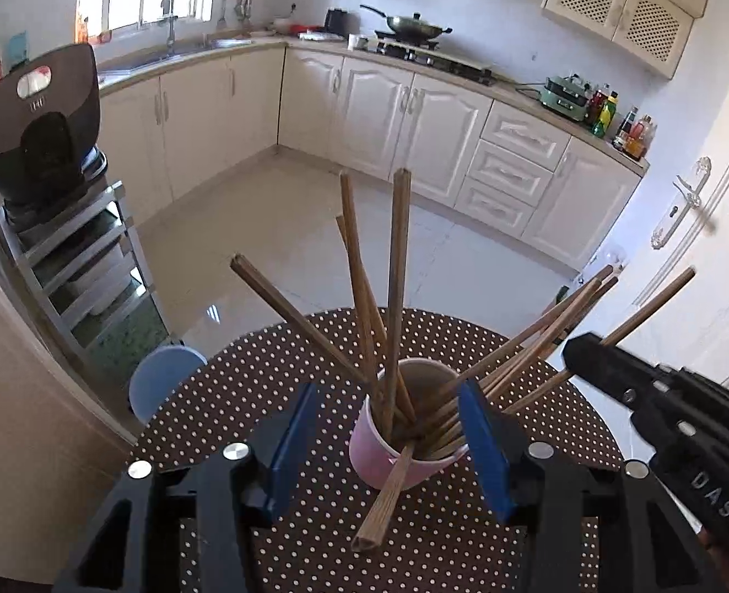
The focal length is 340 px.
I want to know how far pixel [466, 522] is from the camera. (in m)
0.25 m
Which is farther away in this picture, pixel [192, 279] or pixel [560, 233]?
Pixel [560, 233]
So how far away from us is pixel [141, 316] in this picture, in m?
0.80 m
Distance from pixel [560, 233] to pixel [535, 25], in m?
1.25 m
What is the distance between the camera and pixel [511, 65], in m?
1.52 m
